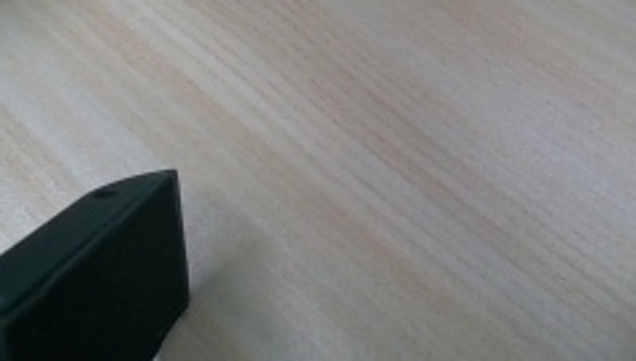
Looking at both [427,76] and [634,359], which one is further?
[427,76]

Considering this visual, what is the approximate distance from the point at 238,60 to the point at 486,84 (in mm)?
53

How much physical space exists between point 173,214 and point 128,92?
2.07 inches

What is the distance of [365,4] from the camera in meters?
0.130

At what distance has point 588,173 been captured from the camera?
107 millimetres

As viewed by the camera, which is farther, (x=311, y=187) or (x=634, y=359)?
(x=311, y=187)

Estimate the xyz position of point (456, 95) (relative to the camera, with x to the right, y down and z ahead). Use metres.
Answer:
(0.029, -0.018, 0.118)

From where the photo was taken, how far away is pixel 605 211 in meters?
0.104

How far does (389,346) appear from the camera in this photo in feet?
0.335

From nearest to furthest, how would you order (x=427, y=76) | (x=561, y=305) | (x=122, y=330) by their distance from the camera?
(x=122, y=330), (x=561, y=305), (x=427, y=76)

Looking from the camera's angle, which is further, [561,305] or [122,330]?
[561,305]

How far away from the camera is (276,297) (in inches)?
4.27

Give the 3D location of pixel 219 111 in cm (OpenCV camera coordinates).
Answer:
(-2.0, -1.4, 12.5)

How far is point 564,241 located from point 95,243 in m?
0.078

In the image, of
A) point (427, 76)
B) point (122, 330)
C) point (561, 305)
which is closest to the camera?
point (122, 330)

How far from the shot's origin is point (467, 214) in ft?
0.356

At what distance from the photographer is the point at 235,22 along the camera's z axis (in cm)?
13.3

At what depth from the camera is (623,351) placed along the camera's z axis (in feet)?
0.312

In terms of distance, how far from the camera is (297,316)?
0.107 meters

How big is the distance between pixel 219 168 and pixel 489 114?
55 mm

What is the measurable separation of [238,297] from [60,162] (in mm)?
47

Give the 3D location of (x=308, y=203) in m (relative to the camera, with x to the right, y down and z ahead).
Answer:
(-0.001, 0.004, 0.114)

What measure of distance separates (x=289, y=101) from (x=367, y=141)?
19mm
